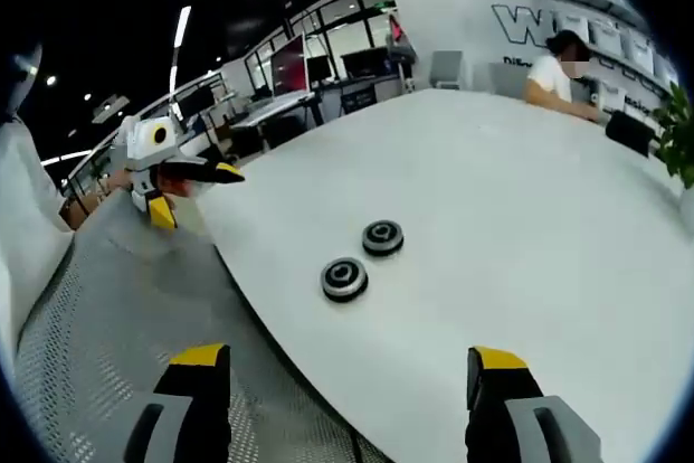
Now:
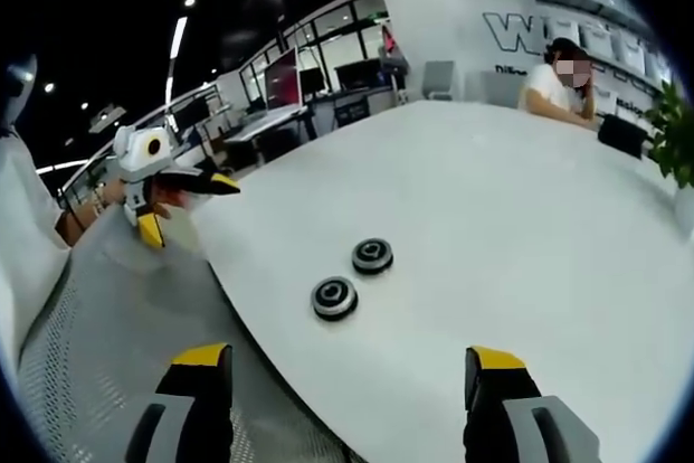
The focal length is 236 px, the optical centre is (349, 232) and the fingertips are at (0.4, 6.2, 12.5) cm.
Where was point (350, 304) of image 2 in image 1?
[360, 286]
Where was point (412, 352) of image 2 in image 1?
[421, 337]
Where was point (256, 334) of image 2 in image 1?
[262, 319]
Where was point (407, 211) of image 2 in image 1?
[416, 196]
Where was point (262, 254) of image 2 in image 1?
[269, 237]
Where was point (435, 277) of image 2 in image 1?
[444, 262]
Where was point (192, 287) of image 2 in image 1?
[201, 270]
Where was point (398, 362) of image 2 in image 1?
[407, 347]
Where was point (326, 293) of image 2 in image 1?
[336, 274]
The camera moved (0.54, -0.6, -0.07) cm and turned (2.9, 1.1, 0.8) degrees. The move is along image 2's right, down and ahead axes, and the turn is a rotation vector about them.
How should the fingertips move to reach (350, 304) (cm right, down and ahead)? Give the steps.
In image 1: (360, 286)
Lens distortion: small
Corrected for the turn = (360, 286) rotated by (-2.9, -1.1, -0.8) degrees = (356, 299)
Parallax in x = 356 − 350 = 6 px, too small to triangulate
Depth ≈ 20.2 cm
Right of the camera ≈ 0.0 cm
Down from the camera ≈ 6.4 cm
From the fingertips = (right, down, depth) − fingertips = (0.0, 6.4, 20.2) − (0.4, 6.2, 12.5) = (-0.4, 0.2, 7.7) cm
Would the fingertips close on that exact spot? no
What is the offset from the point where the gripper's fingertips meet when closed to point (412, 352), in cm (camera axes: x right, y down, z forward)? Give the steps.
In image 1: (421, 337)
Lens distortion: too large to triangulate
Depth ≈ 16.6 cm
Right of the camera ≈ 5.0 cm
Down from the camera ≈ 9.6 cm
From the fingertips = (right, down, depth) − fingertips = (5.0, 9.6, 16.6) − (0.4, 6.2, 12.5) = (4.6, 3.4, 4.1) cm
Would the fingertips close on that exact spot? no
